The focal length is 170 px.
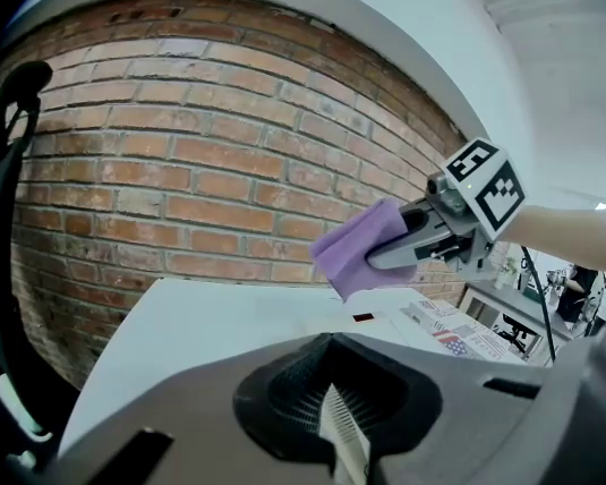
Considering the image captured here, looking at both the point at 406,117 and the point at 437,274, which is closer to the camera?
the point at 406,117

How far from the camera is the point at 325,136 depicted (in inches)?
14.46

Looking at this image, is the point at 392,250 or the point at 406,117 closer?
the point at 392,250

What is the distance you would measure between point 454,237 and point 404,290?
498mm

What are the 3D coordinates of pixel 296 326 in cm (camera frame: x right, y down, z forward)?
(-1.6, 15.7, 29.9)

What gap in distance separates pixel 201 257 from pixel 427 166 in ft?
2.407

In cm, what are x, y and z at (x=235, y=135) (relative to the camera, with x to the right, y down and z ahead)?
(-14.4, -21.8, 31.6)

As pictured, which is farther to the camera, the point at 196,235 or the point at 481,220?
the point at 196,235

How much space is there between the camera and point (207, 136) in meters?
0.301

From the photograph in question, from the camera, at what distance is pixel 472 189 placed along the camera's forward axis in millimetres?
101

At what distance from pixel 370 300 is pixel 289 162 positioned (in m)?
0.416

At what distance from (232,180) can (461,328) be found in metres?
0.620

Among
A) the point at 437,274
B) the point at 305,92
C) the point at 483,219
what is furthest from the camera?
the point at 437,274

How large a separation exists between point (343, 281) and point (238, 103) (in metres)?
0.398

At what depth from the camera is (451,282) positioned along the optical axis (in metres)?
0.752

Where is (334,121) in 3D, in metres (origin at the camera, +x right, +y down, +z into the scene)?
(0.068, -0.293, 0.362)

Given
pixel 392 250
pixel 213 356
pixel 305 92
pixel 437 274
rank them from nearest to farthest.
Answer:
pixel 392 250, pixel 213 356, pixel 305 92, pixel 437 274

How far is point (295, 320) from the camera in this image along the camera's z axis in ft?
1.045

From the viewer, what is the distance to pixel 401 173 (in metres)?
0.456

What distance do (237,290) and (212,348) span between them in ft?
0.547

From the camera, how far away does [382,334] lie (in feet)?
0.681

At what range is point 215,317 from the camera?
0.275 m

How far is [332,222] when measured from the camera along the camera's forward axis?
0.431 metres
